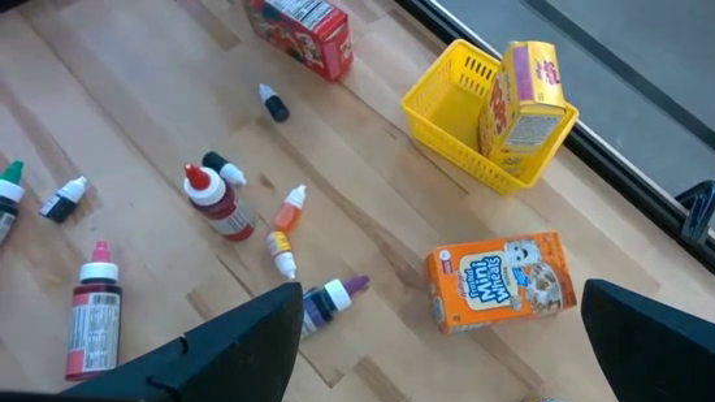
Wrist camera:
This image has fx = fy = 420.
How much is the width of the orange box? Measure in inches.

2.9 in.

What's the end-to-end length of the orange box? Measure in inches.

5.0 in.

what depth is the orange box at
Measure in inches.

14.8 in.

